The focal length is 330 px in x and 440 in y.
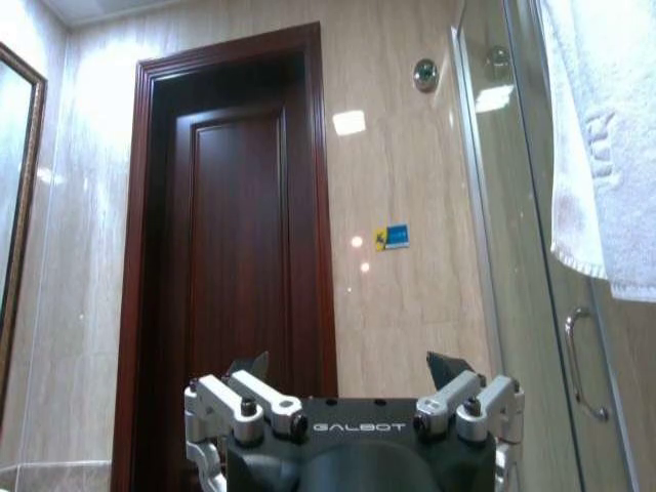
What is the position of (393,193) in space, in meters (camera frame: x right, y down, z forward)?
(0.214, -0.149, 1.173)

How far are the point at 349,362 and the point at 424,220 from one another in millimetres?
439

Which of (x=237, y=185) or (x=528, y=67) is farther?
(x=237, y=185)

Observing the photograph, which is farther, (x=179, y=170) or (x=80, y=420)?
(x=179, y=170)

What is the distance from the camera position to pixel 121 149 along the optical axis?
134.8cm

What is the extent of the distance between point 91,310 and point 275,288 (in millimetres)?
687

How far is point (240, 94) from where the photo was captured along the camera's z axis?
1.418 meters

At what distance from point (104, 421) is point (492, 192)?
1.431 m

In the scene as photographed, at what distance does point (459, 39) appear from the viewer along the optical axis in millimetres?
1194

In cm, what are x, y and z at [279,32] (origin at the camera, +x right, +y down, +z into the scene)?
(-20.8, -64.3, 131.6)

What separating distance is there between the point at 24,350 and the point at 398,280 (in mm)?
1368

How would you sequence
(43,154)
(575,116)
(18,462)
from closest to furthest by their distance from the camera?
(575,116)
(18,462)
(43,154)

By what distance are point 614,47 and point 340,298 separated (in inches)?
32.48

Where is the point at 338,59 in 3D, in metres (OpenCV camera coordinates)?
(0.026, -0.550, 1.289)

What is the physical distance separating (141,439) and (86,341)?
344 mm

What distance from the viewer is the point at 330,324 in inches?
43.39

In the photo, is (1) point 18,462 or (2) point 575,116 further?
(1) point 18,462

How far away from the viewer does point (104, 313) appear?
123.1 centimetres

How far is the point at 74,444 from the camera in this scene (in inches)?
45.05

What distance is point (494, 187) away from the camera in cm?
105.6

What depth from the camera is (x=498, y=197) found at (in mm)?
1035

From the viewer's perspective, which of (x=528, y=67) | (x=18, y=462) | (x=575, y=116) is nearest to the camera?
(x=575, y=116)

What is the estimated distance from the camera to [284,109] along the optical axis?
4.534 ft
